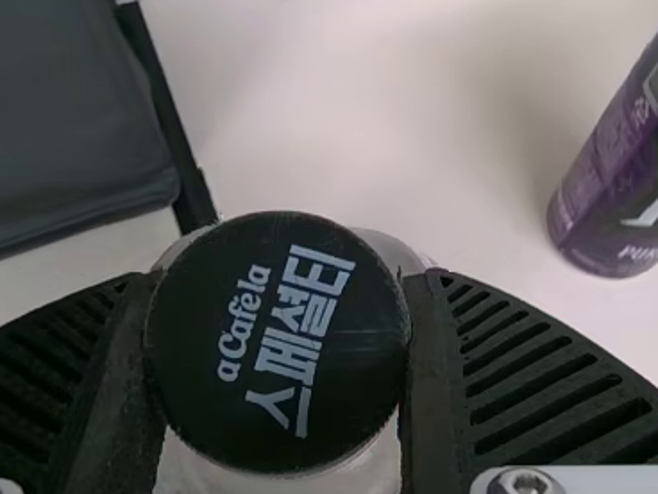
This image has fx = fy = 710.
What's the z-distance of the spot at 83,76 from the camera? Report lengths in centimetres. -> Around 25.1 centimetres.
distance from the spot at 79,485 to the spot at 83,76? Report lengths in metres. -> They're about 0.207 metres apart.
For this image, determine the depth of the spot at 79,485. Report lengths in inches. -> I'd estimate 2.9 inches.
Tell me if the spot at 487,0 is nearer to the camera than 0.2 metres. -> no
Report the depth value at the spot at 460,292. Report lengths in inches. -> It's about 4.4 inches away.
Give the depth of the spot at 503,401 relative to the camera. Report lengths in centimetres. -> 8.6 centimetres.
